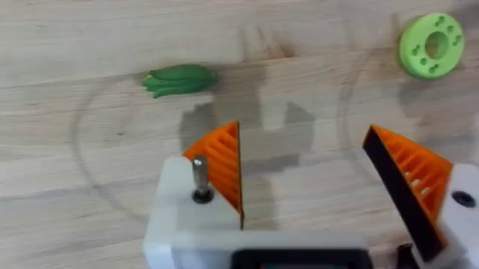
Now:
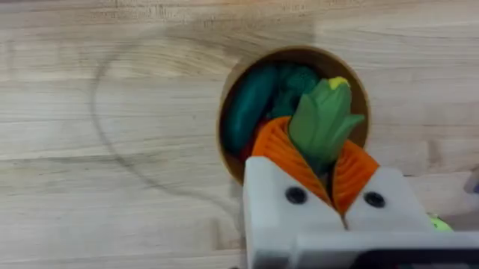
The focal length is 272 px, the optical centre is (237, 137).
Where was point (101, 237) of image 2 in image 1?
[138, 53]
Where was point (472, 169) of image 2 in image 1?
out of view
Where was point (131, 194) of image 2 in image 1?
[164, 11]
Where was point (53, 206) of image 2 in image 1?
[90, 25]
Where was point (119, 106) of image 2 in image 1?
out of view
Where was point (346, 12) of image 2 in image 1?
out of view
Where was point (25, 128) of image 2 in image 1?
out of view
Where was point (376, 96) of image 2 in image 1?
out of view
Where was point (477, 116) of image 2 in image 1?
out of view
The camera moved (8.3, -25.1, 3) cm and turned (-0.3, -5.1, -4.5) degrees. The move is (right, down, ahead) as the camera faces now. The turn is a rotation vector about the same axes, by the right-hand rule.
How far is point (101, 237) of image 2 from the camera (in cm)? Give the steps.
In image 1: (138, 53)
Lens distortion: small
With the camera's turn undone = (138, 53) rotated by (0.3, 5.1, 4.5) degrees = (171, 47)
Disparity in y = 47 − 237 = -190 px
Pixels from centre = 47 − 137 = -90 px
Depth = (focal length × move down − pixels from centre × move ahead) ÷ disparity = (272 × (-25.1) − (-90) × 3) ÷ (-190) = (-6827.2 − (-270)) ÷ (-190) = -6557.2 ÷ (-190) = 34.5 cm
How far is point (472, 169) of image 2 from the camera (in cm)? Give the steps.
In image 1: out of view, so can't triangulate
Depth by eye ≈ 35.4 cm
